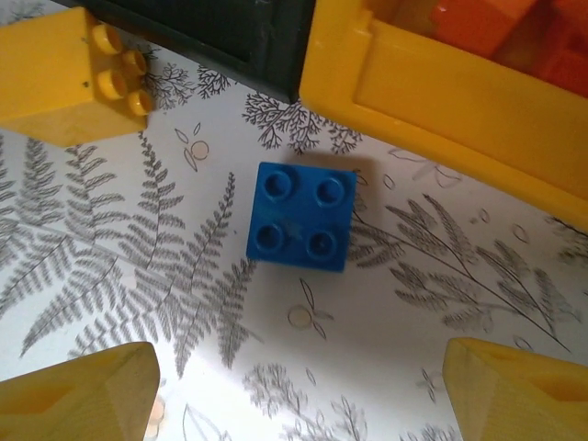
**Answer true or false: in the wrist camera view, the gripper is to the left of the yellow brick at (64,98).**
false

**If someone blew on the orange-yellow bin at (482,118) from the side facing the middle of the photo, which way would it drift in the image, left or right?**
right

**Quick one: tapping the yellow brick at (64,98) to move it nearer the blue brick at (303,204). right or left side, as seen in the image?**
left

